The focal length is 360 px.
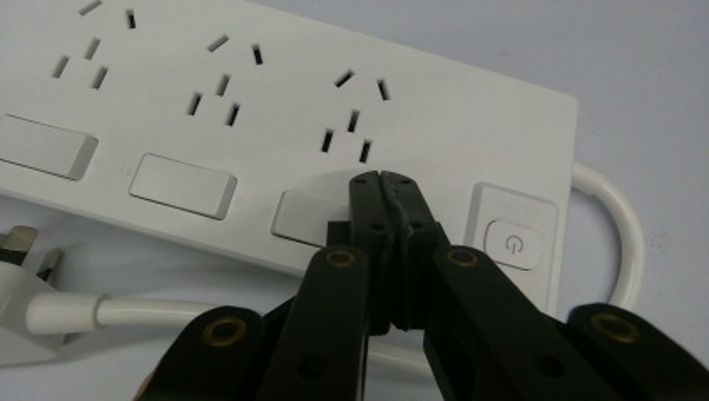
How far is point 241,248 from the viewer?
0.11 metres

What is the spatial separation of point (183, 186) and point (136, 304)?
0.04 m

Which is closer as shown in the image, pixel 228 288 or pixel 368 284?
pixel 368 284

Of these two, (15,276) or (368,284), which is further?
(15,276)

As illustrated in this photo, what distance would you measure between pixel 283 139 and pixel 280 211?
0.92 inches

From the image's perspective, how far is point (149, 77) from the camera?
0.382ft

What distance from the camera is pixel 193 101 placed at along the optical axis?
0.382ft

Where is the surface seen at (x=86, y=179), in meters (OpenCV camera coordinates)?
(-0.080, -0.006, 0.107)

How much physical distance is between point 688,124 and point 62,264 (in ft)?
0.84

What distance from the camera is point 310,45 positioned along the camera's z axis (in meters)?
0.12

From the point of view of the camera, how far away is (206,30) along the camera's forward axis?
0.401ft

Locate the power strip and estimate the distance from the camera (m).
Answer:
(435, 109), 0.123 m

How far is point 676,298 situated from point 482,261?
11.9 cm

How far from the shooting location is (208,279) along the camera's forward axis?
0.13 metres

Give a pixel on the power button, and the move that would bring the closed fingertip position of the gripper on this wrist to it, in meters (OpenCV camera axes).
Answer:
(512, 243), offset (0.039, 0.011, 0.000)

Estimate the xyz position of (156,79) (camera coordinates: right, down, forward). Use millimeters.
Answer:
(-64, -39, 117)

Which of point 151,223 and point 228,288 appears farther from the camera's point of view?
point 228,288

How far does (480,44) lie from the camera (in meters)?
0.16

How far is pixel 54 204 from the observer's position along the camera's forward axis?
0.10 m
